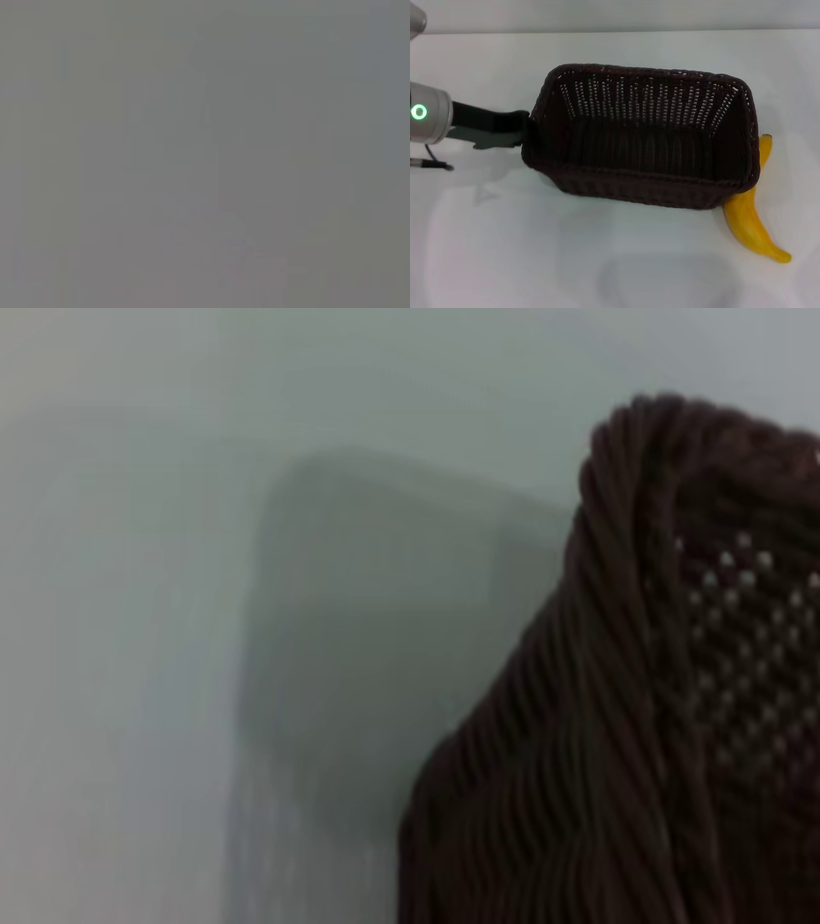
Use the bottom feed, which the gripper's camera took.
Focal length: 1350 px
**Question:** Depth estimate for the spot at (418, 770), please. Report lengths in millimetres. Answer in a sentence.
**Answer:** The spot at (418, 770) appears at a camera distance of 326 millimetres.

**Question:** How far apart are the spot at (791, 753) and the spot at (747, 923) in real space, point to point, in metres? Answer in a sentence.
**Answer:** A string stretched from the spot at (791, 753) to the spot at (747, 923) would measure 0.044 metres.

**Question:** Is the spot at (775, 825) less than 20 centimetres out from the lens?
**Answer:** no

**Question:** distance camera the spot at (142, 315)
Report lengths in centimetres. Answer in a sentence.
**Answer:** The spot at (142, 315) has a depth from the camera of 33.3 centimetres.

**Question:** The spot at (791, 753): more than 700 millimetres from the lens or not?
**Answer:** no

